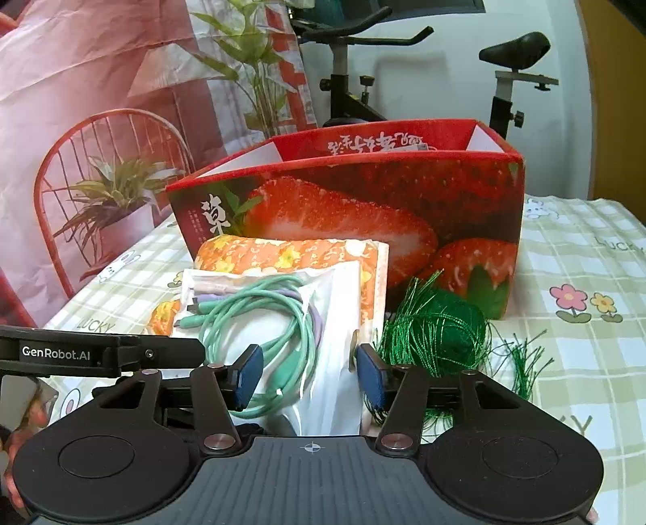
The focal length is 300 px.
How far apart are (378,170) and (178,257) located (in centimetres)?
36.5

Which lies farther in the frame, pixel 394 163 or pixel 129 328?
pixel 129 328

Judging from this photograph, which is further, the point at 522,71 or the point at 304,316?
the point at 522,71

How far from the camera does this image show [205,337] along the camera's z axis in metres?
0.196

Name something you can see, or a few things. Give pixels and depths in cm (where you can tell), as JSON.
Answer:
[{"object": "green thread ball", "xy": [436, 335]}, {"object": "exercise bike", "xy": [343, 61], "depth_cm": 86.8}, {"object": "red strawberry box", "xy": [363, 194], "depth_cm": 19.4}]

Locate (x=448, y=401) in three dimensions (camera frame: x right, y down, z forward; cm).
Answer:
(4.2, 3.5, 7.8)

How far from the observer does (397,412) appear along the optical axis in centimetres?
6.8

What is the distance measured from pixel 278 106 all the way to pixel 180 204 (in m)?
0.745

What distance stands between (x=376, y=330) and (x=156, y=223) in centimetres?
66.1

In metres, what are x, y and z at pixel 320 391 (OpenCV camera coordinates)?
(0.006, 0.056, 0.149)

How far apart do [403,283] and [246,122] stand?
764mm

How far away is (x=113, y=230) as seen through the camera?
0.574 meters

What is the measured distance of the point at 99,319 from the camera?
1.125ft

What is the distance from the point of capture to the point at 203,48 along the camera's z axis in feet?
1.934

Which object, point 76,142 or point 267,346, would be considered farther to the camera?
point 76,142

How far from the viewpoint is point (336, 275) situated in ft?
0.578

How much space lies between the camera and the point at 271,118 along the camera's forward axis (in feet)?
2.735

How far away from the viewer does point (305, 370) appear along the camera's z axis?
159mm
